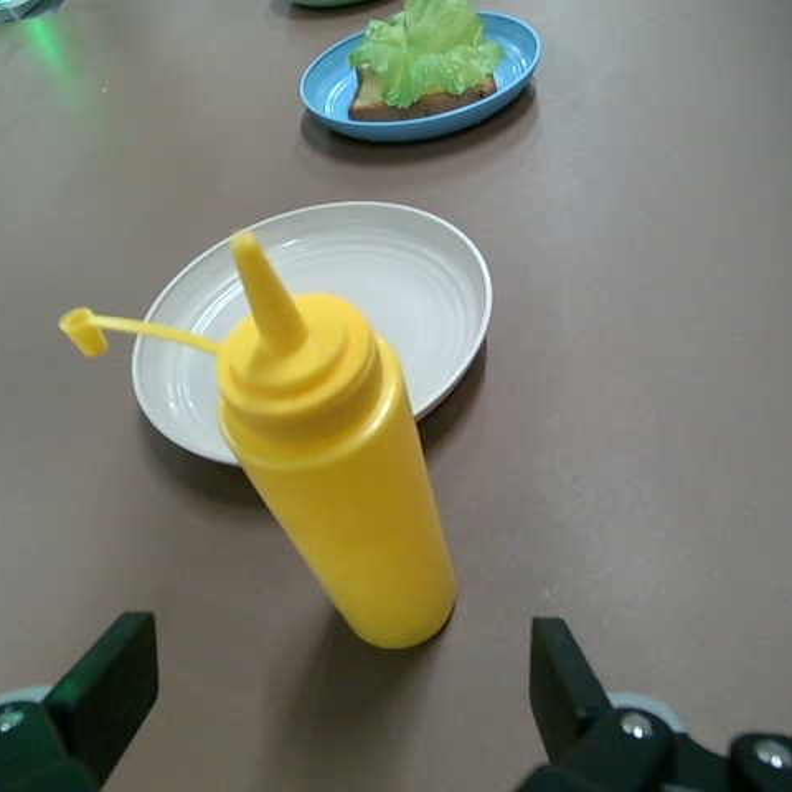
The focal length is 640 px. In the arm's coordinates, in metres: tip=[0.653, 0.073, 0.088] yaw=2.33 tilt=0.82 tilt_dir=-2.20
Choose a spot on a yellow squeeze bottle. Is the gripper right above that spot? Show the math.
Yellow squeeze bottle: pixel (337, 480)
Where the gripper would land: (408, 713)
Offset right in the image ≈ 0.006 m, ignoring height (the point only appears left of the landing spot because of the viewpoint)
Offset up in the image ≈ 0.022 m
Image right, in the arm's axes = (cos(yaw), sin(yaw)) = (cos(2.33), sin(2.33)) = (-0.688, 0.725)
Image up, in the arm's axes = (-sin(yaw), cos(yaw)) = (-0.725, -0.688)
Move = offset right · image right + offset up · image up = 0.006 · (-0.688, 0.725) + 0.022 · (-0.725, -0.688) = (-0.020, -0.011) m
Goal = tip + move = (0.653, 0.073) + (-0.020, -0.011) = (0.633, 0.062) m
Length of the move = √((-0.020)² + (-0.011)²) = 0.023 m
Lined up (within 0.02 m)? 0.023 ≥ 0.02, so no
